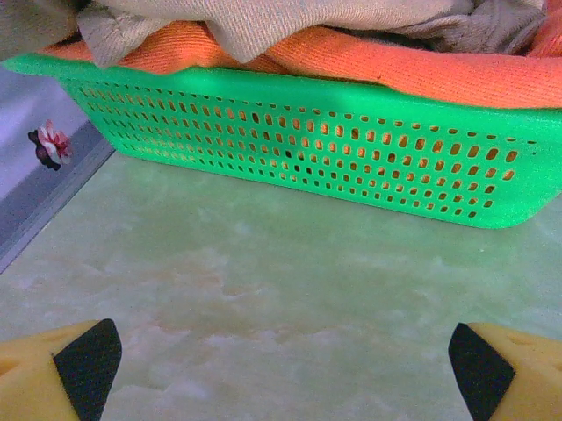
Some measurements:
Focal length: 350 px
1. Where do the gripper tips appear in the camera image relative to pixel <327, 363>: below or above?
above
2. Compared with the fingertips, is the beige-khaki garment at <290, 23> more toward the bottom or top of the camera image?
top
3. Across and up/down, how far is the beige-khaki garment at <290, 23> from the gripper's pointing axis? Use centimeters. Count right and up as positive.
[+0.1, +7.1]
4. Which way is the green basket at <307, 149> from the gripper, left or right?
right
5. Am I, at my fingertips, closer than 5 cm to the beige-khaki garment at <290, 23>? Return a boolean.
false
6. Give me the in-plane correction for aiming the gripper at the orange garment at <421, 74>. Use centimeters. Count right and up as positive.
[+4.4, +5.6]
